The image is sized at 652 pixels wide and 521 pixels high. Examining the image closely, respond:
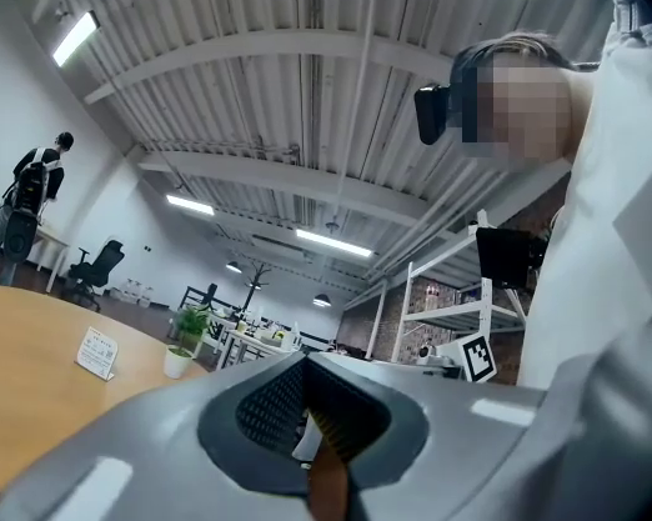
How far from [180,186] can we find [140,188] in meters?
1.378

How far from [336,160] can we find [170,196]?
131.37 inches

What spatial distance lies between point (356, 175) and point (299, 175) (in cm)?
77.7

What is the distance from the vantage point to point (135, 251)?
3.136 m

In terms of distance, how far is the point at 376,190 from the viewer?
2401mm

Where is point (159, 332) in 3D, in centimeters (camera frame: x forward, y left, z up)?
(252.0, 299.5, -136.6)

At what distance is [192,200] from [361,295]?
4458mm

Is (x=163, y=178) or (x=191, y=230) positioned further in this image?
(x=191, y=230)

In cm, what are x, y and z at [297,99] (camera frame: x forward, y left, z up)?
(155.6, 23.9, 165.6)

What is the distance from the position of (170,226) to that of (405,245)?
5.693 metres

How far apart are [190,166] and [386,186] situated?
3095mm

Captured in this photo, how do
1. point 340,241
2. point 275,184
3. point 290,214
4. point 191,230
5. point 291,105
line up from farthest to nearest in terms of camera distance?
point 191,230 → point 290,214 → point 340,241 → point 275,184 → point 291,105

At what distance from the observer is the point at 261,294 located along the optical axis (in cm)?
479.7

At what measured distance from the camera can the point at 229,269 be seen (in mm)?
4751

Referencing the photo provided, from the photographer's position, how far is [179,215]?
425.6 centimetres

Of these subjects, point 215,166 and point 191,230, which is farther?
point 191,230

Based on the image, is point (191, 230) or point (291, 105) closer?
point (291, 105)

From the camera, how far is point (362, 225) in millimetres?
3366

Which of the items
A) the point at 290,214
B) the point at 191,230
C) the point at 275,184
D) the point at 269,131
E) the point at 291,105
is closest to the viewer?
the point at 291,105

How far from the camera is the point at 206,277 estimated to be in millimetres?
4827

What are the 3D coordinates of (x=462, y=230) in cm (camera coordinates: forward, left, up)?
(236.6, -191.4, 40.5)

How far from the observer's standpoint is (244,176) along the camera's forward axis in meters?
2.375

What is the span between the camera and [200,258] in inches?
199.91
